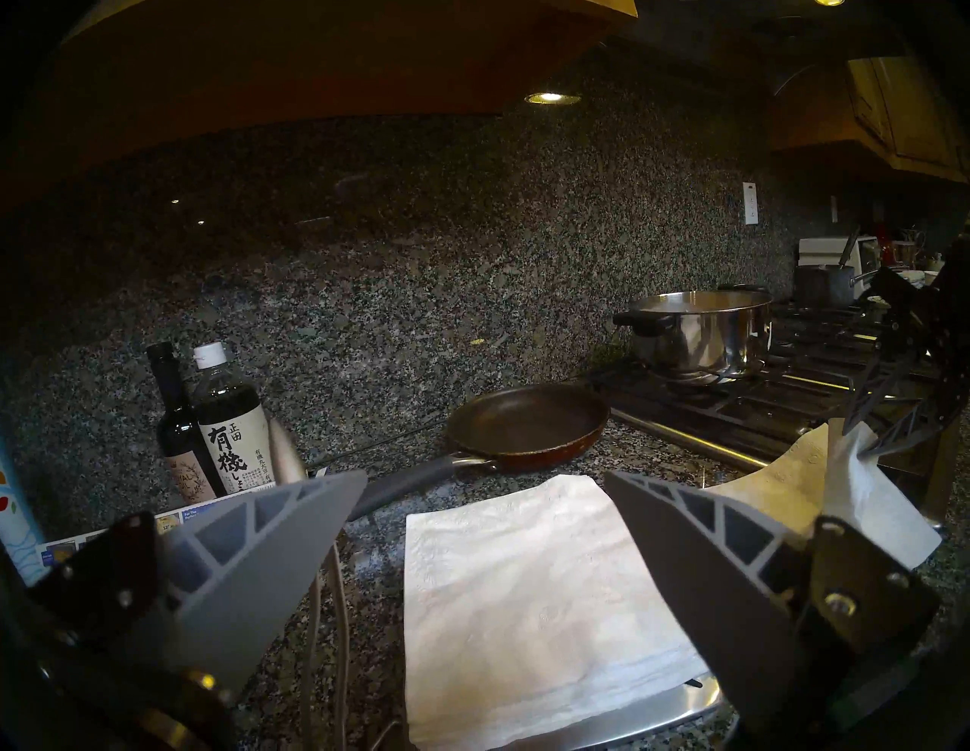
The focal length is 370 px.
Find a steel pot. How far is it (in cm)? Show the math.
Pixel: (698, 331)
Edge pixels: (631, 346), (771, 328)
Size in the image = sqrt((771 - 631)^2 + (346 - 328)^2) = 141 px
Actual size: about 19.1 cm
Depth = focal length * actual size / size in the image = 370 * 19.1 / 141 = 50.1 cm
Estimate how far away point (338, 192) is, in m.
0.46
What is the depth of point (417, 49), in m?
0.34
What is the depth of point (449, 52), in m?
0.37
